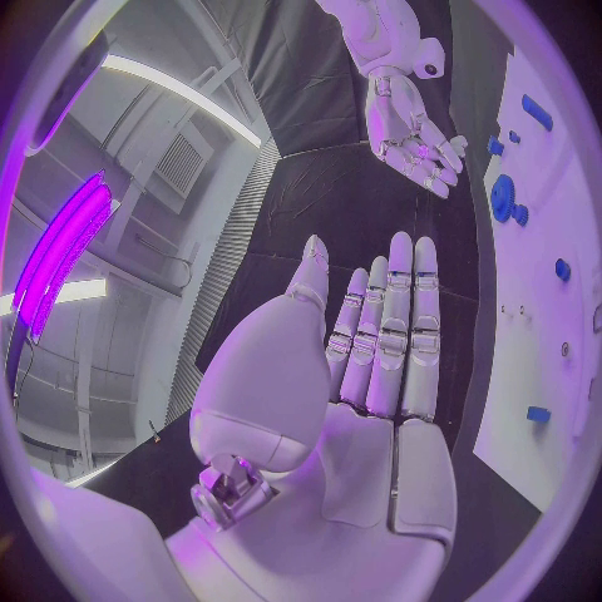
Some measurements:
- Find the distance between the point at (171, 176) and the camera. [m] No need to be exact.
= 1.29
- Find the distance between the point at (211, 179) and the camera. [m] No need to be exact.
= 1.65
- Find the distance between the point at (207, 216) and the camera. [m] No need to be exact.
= 1.55
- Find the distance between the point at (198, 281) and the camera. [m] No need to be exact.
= 1.42
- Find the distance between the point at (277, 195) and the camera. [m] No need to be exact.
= 1.12
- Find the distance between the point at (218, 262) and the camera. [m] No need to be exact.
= 1.35
